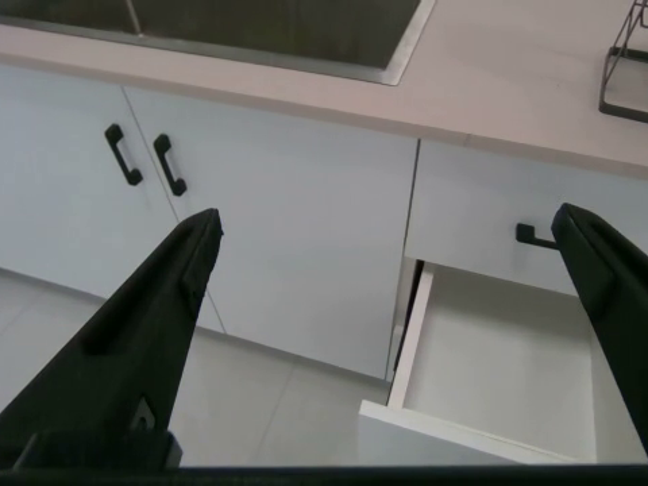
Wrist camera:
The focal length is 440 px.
In terms of distance to the camera, between the drawer @ column 496, row 365 and the point at column 350, row 196 the larger belongs to the drawer @ column 496, row 365.
Relative to the camera, the point at column 523, row 362 is deeper than the point at column 492, row 103 by 22.2cm.
Out of the point at column 307, row 218 and the point at column 0, row 254, the one further from the camera is the point at column 0, row 254.
The point at column 527, row 378 has a depth from the camera of 68.0cm.
In this image, the depth of the point at column 443, row 321 is roughly 74.9cm.
From the point at column 350, row 196 to the drawer @ column 496, row 365 it is 38.0cm.
